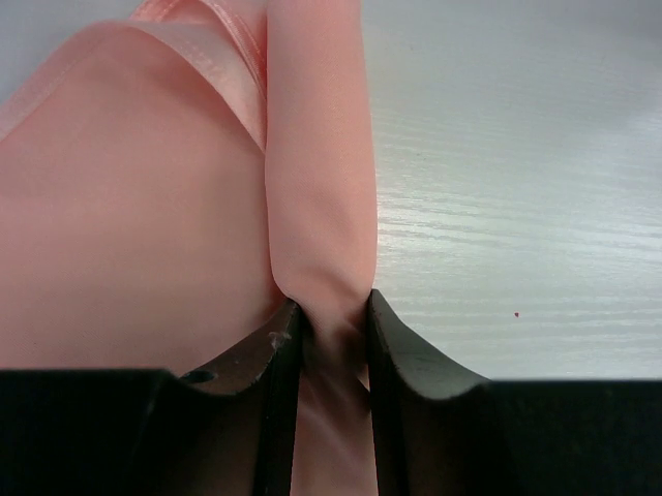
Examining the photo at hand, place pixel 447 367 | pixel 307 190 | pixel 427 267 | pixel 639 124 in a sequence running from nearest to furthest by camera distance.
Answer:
pixel 447 367 < pixel 307 190 < pixel 427 267 < pixel 639 124

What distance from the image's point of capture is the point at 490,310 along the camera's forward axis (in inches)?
6.56

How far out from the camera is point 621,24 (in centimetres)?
18.7

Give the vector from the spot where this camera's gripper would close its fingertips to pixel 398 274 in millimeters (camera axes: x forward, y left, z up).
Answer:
(13, -26, 9)

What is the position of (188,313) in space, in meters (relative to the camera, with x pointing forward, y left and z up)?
(0.149, 0.055, -0.024)

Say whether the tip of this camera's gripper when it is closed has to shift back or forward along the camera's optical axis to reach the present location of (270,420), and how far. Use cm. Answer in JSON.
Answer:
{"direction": "back", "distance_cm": 7.3}

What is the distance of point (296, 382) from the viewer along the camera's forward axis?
4.50 inches

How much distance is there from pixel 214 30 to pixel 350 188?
3.19 inches

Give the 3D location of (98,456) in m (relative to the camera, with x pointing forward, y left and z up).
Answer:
(0.031, 0.018, -0.016)

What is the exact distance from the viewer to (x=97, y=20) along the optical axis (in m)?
0.152

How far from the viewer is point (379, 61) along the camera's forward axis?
0.168m

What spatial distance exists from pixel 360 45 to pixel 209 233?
0.094 meters

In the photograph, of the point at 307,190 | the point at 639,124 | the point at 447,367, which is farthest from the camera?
the point at 639,124

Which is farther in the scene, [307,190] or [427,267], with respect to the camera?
[427,267]

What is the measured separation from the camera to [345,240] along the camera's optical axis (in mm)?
141

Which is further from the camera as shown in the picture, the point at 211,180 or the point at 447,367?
the point at 211,180

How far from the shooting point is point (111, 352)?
14.4cm

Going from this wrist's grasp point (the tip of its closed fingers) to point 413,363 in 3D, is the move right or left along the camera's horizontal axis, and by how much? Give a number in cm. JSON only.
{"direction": "right", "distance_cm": 1.8}

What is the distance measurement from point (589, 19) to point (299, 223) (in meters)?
0.168

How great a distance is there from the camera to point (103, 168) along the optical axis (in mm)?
148

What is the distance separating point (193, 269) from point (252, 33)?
0.092 metres

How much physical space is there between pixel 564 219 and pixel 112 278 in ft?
0.604

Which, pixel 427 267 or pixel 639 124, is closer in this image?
pixel 427 267

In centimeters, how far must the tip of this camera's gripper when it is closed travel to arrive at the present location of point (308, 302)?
1.5

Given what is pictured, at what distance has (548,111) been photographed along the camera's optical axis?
7.01 inches

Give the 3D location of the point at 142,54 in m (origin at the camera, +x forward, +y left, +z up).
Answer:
(0.151, 0.073, 0.074)

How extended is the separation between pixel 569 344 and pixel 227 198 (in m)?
0.153
